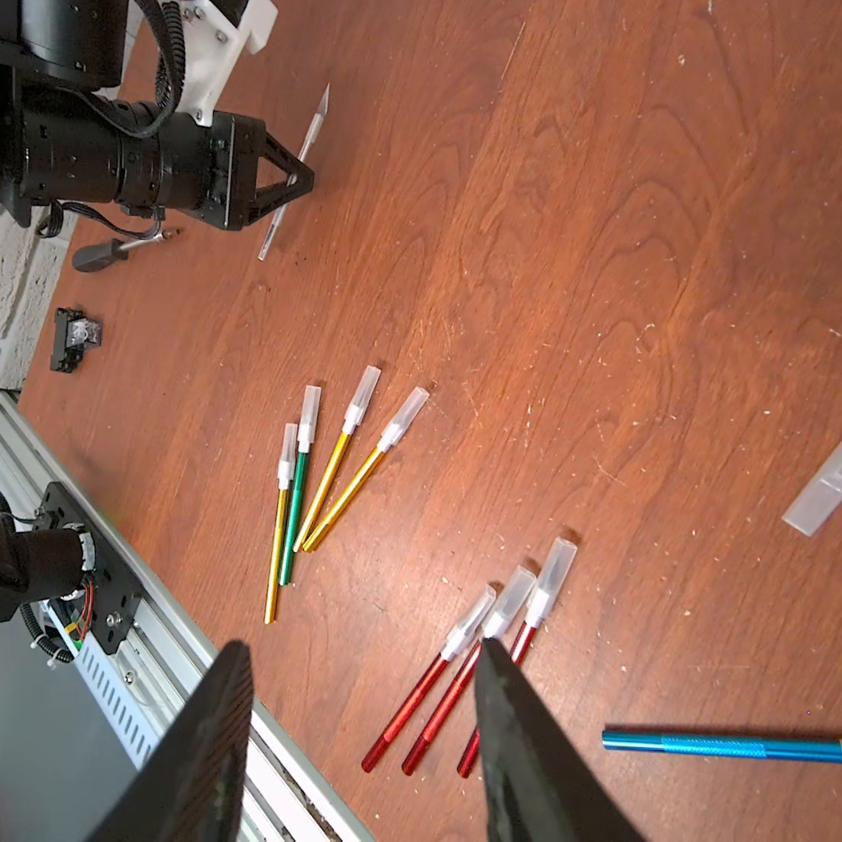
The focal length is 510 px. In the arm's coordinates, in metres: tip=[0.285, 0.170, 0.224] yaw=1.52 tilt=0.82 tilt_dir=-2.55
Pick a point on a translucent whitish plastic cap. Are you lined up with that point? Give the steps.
Translucent whitish plastic cap: at (416, 400)
Spot straight below the gripper: (367, 671)
Offset right in the image ≈ -0.097 m (measured in the arm's xy plane; from this camera angle, the point appears right of the landing spot)
Offset up in the image ≈ 0.077 m
Image right, in the arm's axes = (cos(yaw), sin(yaw)) = (cos(1.52), sin(1.52)) = (0.051, 0.999)
Image up, in the arm's axes = (-sin(yaw), cos(yaw)) = (-0.999, 0.051)
Move = offset right * image right + offset up * image up = -0.097 * (0.051, 0.999) + 0.077 * (-0.999, 0.051) = (-0.082, -0.093) m
Target = tip + move = (0.285, 0.170) + (-0.082, -0.093) = (0.203, 0.077) m
Length of the move = sqrt((-0.082)^2 + (-0.093)^2) = 0.124 m
Lined up (within 0.02 m)? 0.124 >= 0.02, so no
